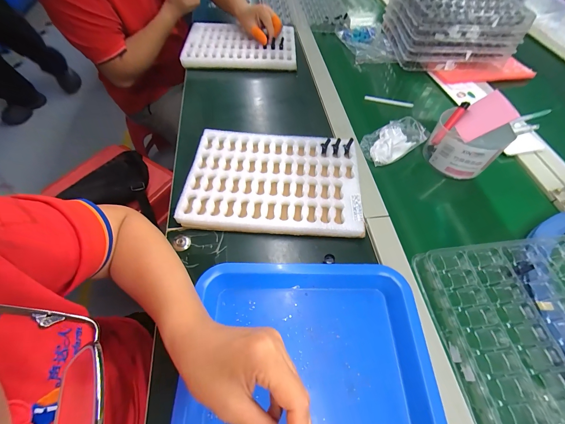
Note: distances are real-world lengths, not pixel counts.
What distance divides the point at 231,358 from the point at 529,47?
0.86m

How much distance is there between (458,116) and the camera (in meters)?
0.44

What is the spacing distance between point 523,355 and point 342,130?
42.6cm

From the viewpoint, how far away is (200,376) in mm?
198

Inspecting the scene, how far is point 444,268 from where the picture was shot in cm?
35.8

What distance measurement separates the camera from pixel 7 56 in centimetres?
162.4

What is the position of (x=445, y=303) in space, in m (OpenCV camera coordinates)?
(0.212, 0.119, 0.340)

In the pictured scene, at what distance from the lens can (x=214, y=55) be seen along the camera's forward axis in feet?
2.01

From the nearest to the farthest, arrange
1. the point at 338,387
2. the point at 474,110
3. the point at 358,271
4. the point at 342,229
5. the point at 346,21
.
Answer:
the point at 338,387
the point at 358,271
the point at 342,229
the point at 474,110
the point at 346,21

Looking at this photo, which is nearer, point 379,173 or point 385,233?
point 385,233

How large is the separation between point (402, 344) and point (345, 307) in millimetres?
74

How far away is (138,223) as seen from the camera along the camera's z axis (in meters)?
0.34

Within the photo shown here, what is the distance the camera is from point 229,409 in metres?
0.19

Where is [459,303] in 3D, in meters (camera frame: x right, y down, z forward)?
(0.226, 0.117, 0.334)

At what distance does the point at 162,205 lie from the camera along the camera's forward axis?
76.3 cm

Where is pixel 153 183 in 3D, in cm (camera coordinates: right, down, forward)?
(-35.8, -7.8, 72.5)

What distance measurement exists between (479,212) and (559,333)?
0.27 metres

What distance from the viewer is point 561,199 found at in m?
0.45

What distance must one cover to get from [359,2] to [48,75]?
1.92m

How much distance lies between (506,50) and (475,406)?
749 millimetres

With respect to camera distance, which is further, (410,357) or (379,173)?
(379,173)

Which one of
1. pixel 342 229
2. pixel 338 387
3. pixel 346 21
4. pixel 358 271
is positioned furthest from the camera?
pixel 346 21

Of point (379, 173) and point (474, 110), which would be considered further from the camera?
point (379, 173)
